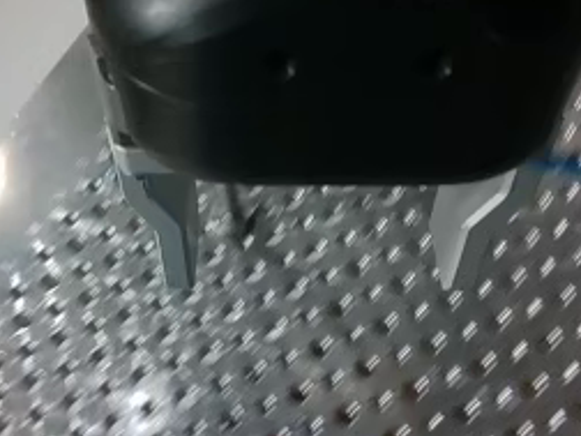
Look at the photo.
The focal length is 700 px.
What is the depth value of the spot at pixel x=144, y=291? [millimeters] 298
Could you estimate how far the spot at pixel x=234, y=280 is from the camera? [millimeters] 299
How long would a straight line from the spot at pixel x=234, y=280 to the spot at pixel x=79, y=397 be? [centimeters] 7.8
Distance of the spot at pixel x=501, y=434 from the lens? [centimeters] 26.1
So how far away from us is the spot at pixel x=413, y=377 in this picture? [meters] 0.274
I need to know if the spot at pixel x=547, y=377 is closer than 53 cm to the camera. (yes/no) Yes
